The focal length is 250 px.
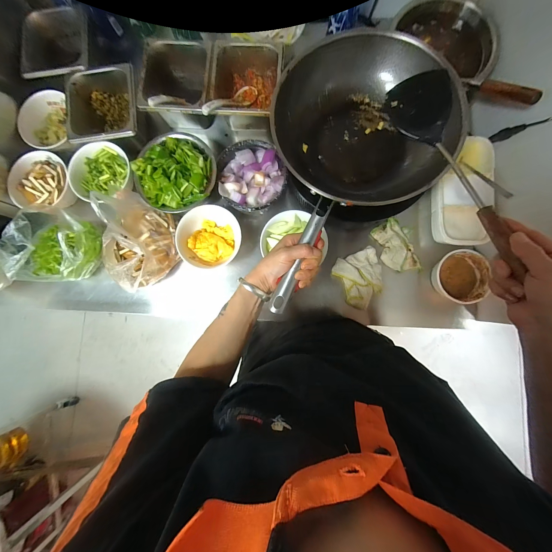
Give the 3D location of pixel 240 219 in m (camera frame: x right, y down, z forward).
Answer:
(-0.091, -0.145, 0.630)

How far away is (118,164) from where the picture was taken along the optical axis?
576mm

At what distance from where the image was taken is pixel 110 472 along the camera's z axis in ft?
0.673

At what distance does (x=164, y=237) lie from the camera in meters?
0.565

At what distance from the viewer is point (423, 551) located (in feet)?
0.426

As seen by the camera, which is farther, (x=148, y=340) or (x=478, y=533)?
(x=148, y=340)

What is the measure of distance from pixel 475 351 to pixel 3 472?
2.546 m

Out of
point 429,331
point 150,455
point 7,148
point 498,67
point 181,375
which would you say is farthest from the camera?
point 429,331

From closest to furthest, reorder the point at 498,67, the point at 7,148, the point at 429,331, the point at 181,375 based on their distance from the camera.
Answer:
the point at 181,375 → the point at 498,67 → the point at 7,148 → the point at 429,331

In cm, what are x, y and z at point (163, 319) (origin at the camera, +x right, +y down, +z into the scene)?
(-65.5, 25.1, 142.4)

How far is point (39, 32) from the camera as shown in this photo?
55.8 centimetres

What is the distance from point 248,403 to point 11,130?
2.835ft

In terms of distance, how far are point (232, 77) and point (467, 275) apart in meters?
0.727

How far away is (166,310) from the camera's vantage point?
140.7cm

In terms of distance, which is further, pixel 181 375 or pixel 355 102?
pixel 355 102

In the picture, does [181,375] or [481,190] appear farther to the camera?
[481,190]

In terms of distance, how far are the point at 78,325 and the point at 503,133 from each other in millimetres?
1961

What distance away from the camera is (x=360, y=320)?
2.466ft

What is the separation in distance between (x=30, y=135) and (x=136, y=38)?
0.372 metres

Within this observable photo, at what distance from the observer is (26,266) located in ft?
1.939

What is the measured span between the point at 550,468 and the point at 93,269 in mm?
855

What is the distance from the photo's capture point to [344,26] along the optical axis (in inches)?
22.25

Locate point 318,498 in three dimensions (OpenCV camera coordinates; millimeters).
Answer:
(23, 122, 134)
